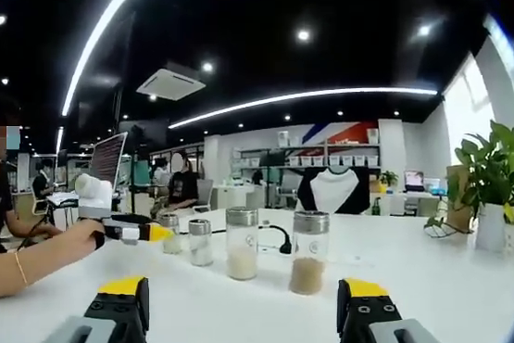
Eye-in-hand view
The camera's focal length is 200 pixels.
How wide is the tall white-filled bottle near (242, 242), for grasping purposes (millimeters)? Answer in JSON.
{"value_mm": 52}

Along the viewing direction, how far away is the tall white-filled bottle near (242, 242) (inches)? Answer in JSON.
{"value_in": 12.1}

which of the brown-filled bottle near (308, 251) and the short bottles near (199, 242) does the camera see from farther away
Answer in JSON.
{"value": "short bottles"}

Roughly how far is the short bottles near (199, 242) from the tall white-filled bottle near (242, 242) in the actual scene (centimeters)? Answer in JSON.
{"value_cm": 9.8}

